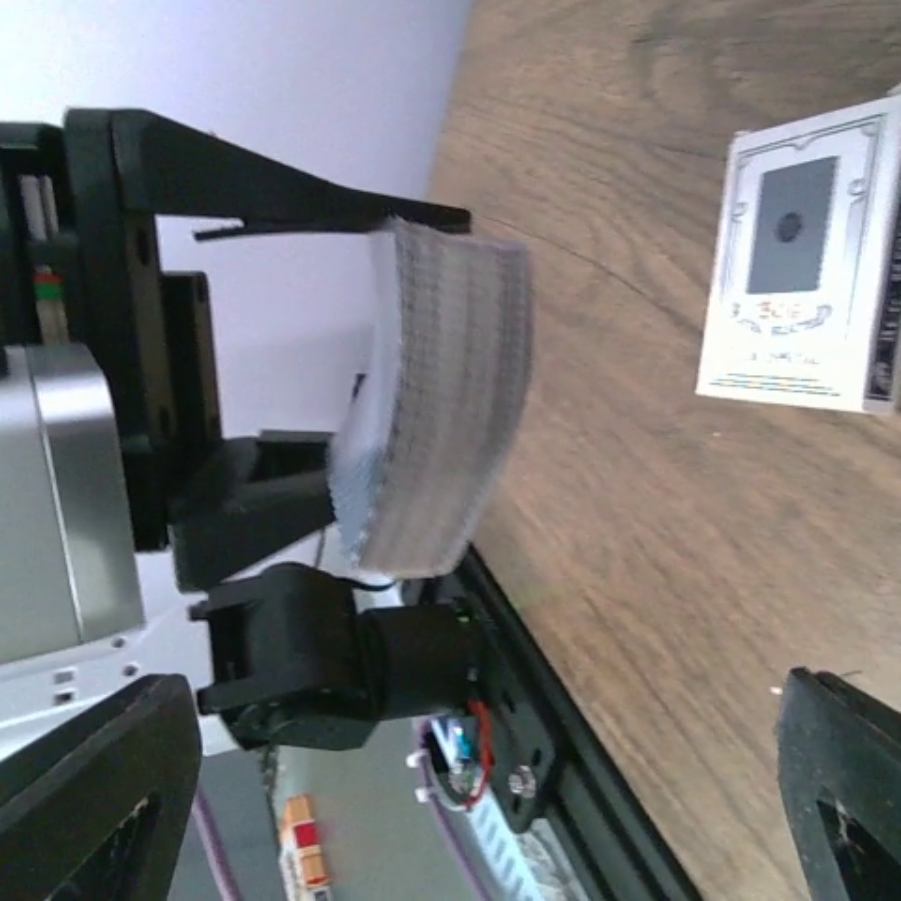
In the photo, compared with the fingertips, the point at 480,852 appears lower.
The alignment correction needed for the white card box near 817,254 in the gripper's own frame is 0.100 m to the right and 0.032 m up.
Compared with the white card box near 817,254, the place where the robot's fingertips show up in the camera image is lower.
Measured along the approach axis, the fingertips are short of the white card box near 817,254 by 0.155 m.
